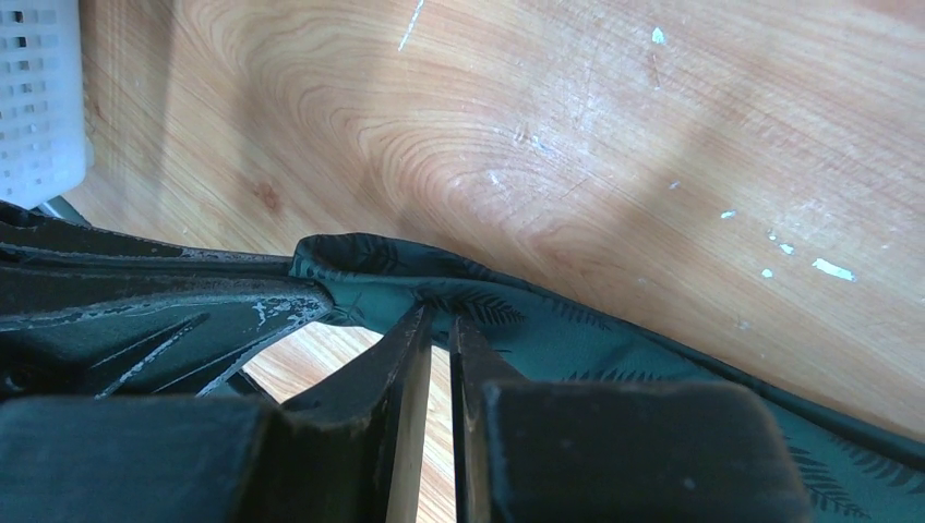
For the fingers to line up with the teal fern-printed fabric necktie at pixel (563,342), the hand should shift 37 millimeters right.
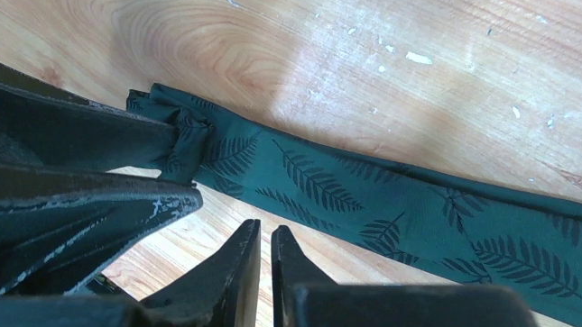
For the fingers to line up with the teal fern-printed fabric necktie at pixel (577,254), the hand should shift 107 millimeters right.
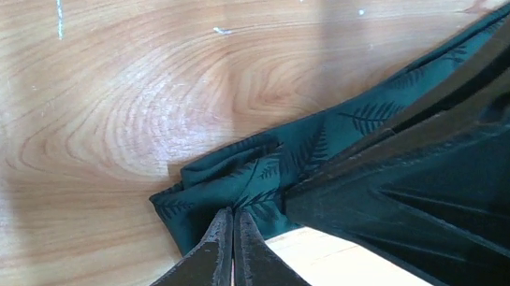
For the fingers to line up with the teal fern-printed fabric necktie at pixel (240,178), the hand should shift 2 millimeters right.
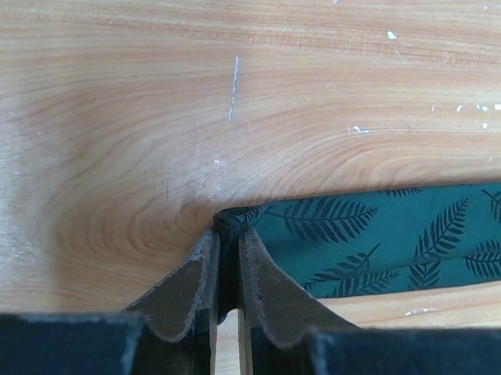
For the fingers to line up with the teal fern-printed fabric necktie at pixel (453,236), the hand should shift 99 millimeters right.
